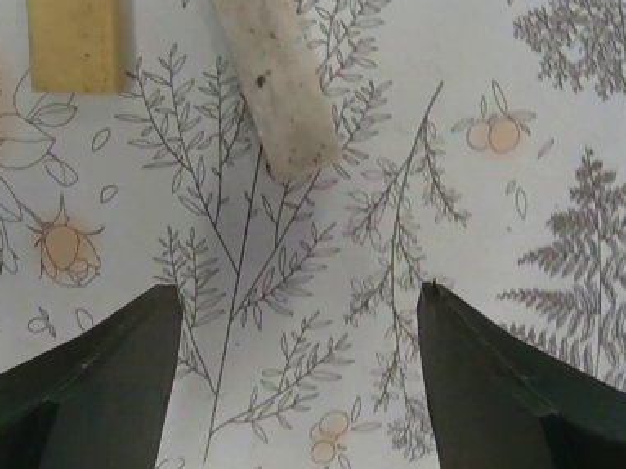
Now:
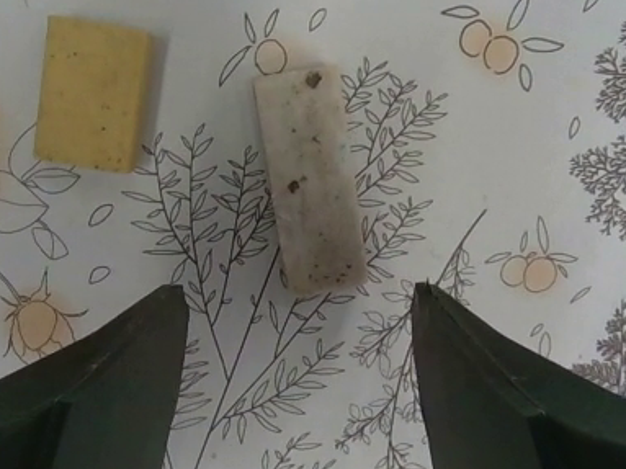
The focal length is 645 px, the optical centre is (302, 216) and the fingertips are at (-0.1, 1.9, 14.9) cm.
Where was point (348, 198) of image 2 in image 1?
[312, 85]
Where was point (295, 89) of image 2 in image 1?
out of view
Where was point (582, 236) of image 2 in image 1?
[537, 93]
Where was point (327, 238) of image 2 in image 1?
[299, 122]
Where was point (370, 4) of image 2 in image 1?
out of view
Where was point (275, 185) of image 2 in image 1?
[245, 83]
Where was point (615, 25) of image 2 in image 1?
out of view
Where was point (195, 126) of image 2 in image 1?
[168, 47]
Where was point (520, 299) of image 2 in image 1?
[490, 161]
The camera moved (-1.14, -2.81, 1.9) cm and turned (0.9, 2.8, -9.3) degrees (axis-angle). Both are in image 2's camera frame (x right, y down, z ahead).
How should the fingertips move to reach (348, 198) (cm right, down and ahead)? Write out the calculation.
Same point in image 1: (312, 85)
Lens distortion: small
Without the rotation = (312, 85) rotated by (-0.9, -2.8, 9.3) degrees = (301, 96)
Shift in y = 96 − 198 = -102 px
Pixels from centre = 96 − 216 = -120 px
Depth = (focal length × move down − pixels from centre × move ahead) / shift = (645 × (-2.81) − (-120) × 1.9) / (-102) = (-1812.45 − (-228)) / (-102) = -1584.45 / (-102) = 15.5 cm
Right of the camera = (x − centre x) × depth / focal length = (348 − 302) × 15.5 / 645 = 1.1 cm
Down from the camera = (y − centre y) × depth / focal length = (198 − 216) × 15.5 / 645 = -0.4 cm
From the fingertips = (right, down, depth) − fingertips = (1.1, -0.4, 15.5) − (-0.1, 1.9, 14.9) = (1.2, -2.3, 0.6) cm
If I closed now, would that point be between the fingertips? no
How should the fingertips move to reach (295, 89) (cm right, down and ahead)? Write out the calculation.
Same point in image 1: out of view, so can't triangulate
Estimated depth ≈ 14.7 cm
Right of the camera = (x − centre x) × depth / focal length = (295 − 302) × 14.7 / 645 = -0.2 cm
Down from the camera = (y − centre y) × depth / focal length = (89 − 216) × 14.7 / 645 = -2.9 cm
From the fingertips = (right, down, depth) − fingertips = (-0.2, -2.9, 14.7) − (-0.1, 1.9, 14.9) = (-0.1, -4.8, -0.2) cm
If I closed now, would that point be between the fingertips? no
